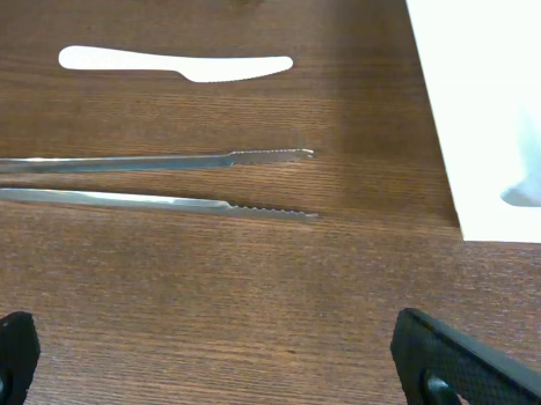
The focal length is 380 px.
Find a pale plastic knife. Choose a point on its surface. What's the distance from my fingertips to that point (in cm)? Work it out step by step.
Where the fingertips would meet: pixel (214, 330), depth ≈ 9.5 cm
Pale plastic knife: pixel (205, 70), depth ≈ 26.9 cm
Ahead = object depth - fingertip depth = 26.9 - 9.5 = 17.4 cm
Right of the fingertips ≈ -0.8 cm
Down from the fingertips ≈ -12.5 cm
Straight-line distance = √(ahead² + right² + down²) = √(17.4² + (-0.8)² + (-12.5)²) = 21.4 cm
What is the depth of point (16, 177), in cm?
24.5
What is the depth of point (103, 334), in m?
0.19
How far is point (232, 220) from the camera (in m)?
0.21
